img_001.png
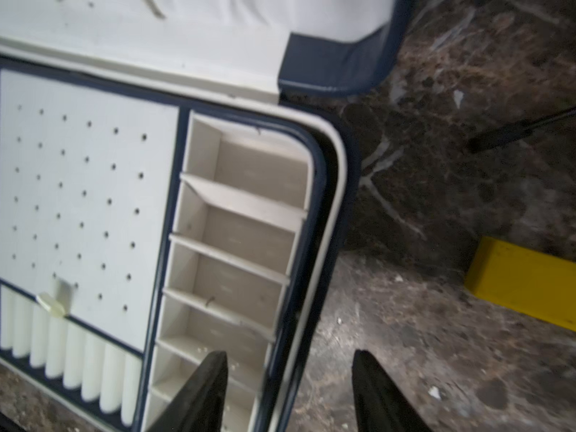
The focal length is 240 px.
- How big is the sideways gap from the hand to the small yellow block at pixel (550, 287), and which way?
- right: 4.9 inches
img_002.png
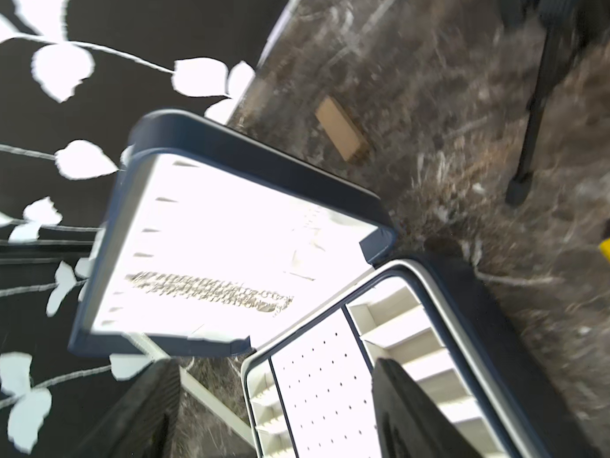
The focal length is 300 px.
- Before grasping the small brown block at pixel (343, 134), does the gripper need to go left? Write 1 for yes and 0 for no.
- 0
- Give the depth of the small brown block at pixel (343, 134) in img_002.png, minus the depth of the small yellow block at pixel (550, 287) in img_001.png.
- 7.4 inches
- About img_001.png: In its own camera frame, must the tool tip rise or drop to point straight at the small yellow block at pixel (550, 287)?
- up
